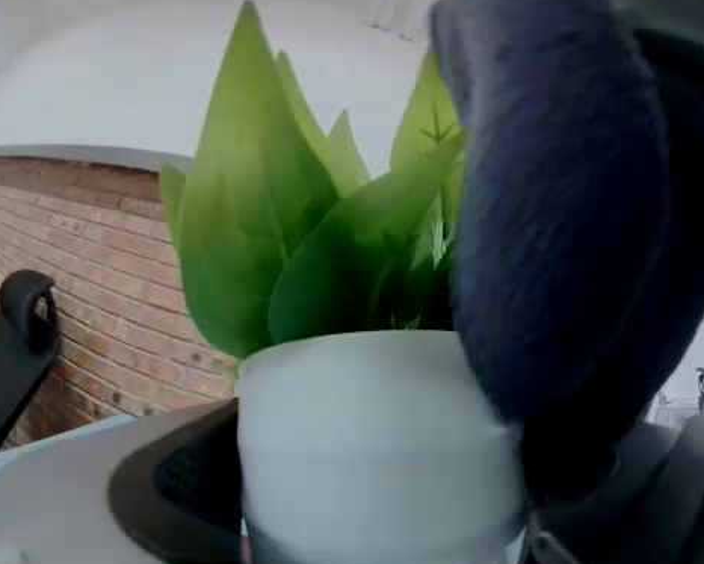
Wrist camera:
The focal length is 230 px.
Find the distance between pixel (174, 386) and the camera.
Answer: 18.6 inches.
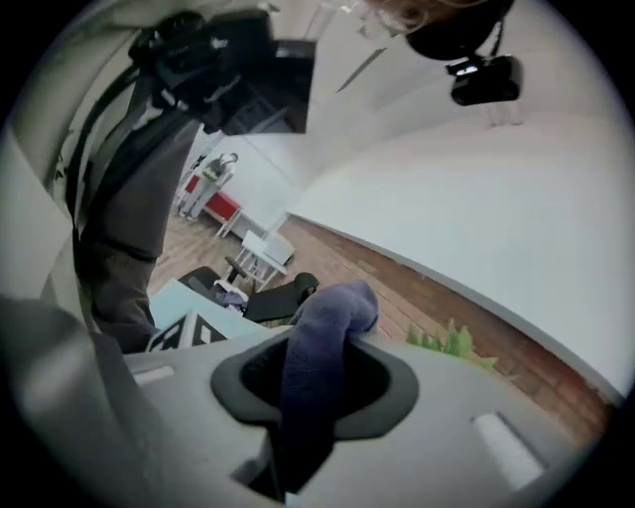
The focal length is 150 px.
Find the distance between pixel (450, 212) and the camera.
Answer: 21.4 inches.
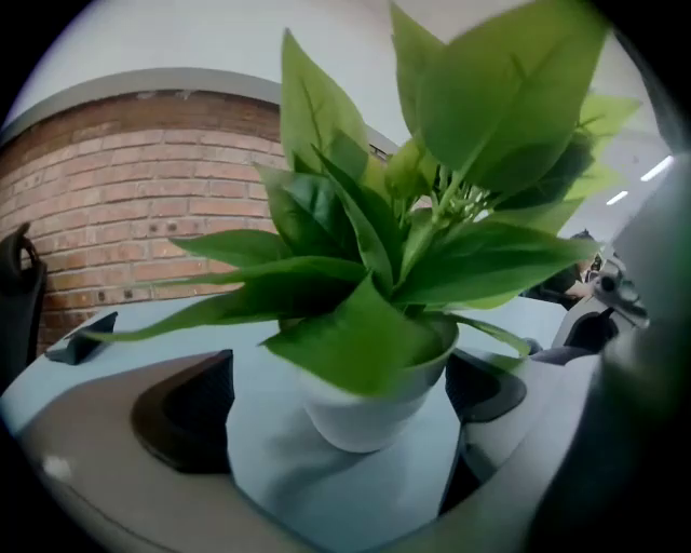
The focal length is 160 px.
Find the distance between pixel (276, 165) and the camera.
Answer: 19.1 inches.
